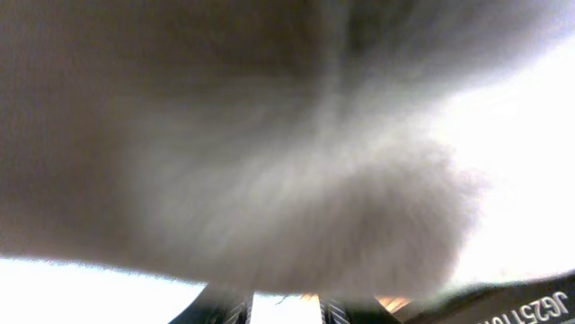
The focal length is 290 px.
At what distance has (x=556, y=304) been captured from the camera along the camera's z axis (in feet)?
0.324

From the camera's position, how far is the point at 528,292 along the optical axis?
0.100 meters

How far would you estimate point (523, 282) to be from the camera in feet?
0.331

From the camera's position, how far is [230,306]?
69 mm

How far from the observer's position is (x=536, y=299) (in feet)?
0.323
